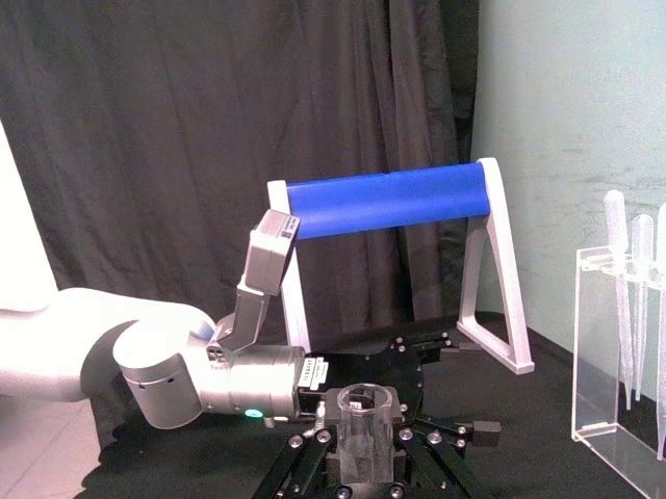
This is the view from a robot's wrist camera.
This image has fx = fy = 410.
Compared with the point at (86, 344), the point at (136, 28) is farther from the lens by 746 mm.
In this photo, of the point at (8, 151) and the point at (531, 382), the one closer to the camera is the point at (531, 382).
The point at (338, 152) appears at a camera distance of 1093 mm.
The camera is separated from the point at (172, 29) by 1086 mm.
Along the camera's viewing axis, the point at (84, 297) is 386 mm out.
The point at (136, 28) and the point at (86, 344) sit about 1066 mm from each other.
